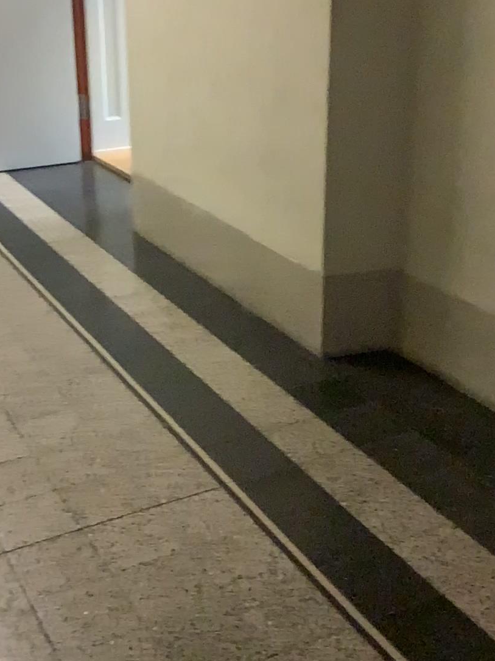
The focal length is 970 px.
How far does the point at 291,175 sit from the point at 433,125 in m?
0.53

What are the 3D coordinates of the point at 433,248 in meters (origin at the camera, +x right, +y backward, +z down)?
(0.60, -3.18, -0.27)

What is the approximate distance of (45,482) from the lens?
2.69m

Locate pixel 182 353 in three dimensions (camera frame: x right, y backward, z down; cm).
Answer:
(-23, -343, 8)

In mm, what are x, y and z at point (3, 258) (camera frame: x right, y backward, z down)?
(-1105, -4341, -326)

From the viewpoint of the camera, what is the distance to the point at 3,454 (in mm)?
2808

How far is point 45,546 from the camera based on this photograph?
2426 millimetres

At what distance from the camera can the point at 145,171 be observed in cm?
444

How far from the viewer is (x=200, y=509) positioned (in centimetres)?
259

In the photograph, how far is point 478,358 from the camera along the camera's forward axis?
10.1ft

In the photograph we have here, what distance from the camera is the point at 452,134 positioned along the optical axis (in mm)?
2984

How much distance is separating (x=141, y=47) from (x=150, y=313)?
1.23 meters

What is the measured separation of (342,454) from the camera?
9.32 ft

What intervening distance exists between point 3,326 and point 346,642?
198 cm

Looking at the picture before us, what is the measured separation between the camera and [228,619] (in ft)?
7.24

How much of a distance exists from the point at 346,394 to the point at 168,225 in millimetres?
1507

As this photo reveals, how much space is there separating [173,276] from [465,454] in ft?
5.54
